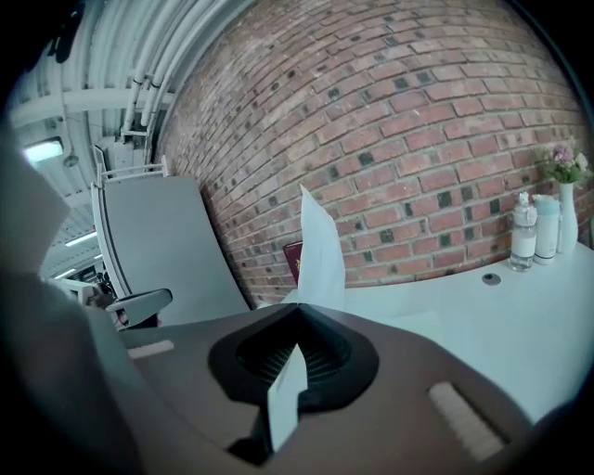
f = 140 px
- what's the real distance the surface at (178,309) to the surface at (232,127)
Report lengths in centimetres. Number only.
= 86.8
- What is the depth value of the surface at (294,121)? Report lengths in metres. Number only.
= 0.399
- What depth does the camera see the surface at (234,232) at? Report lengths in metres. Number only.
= 0.728
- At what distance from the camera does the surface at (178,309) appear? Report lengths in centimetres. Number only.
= 46.4
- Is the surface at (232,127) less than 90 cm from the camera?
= yes
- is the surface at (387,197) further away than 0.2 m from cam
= yes
